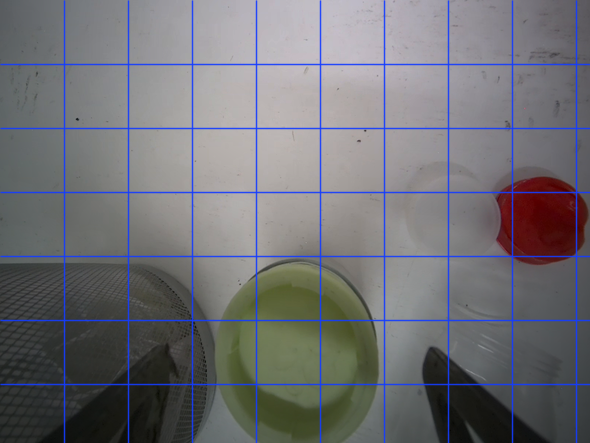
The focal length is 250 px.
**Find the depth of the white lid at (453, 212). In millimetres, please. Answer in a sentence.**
The camera is 211 mm from the white lid at (453, 212).

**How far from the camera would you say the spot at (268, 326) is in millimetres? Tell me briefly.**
Maybe 127 mm.

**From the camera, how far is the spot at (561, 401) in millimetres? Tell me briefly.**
About 192 mm from the camera.

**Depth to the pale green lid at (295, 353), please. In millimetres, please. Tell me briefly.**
125 mm from the camera.

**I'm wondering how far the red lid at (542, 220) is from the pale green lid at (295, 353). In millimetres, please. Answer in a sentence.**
That's roughly 215 mm.

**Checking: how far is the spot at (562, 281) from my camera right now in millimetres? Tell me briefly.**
Maybe 198 mm.

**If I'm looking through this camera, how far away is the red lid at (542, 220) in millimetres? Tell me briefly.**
Around 194 mm.

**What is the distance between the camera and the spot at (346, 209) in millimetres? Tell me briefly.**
About 229 mm.

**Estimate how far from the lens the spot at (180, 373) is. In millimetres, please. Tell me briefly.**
Depth: 187 mm.

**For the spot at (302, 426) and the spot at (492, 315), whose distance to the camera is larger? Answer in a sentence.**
The more distant is the spot at (492, 315).

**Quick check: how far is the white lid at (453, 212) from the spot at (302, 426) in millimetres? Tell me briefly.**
Around 188 mm, point to point.

